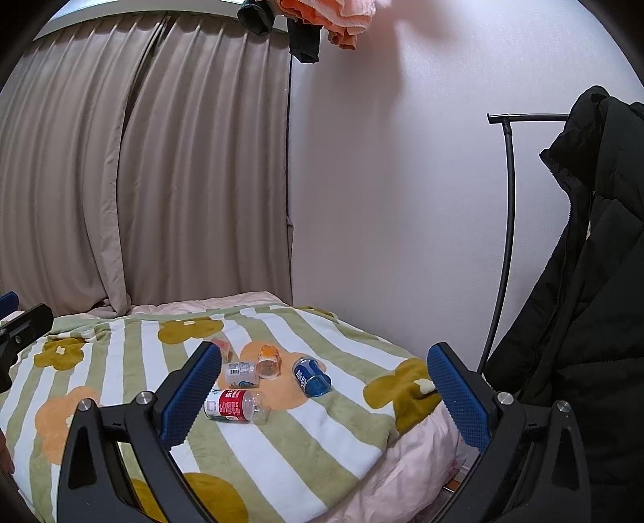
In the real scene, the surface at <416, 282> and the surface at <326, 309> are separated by 49.5cm, point to point.
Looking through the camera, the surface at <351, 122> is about 80.4cm away.
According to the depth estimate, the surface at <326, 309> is 110.2cm from the camera.
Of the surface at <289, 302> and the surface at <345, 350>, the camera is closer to the surface at <345, 350>.
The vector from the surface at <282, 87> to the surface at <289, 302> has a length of 116.7cm.
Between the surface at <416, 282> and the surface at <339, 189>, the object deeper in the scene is the surface at <339, 189>.
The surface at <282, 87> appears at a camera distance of 104.3cm.
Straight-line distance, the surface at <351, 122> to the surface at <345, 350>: 76.6cm.
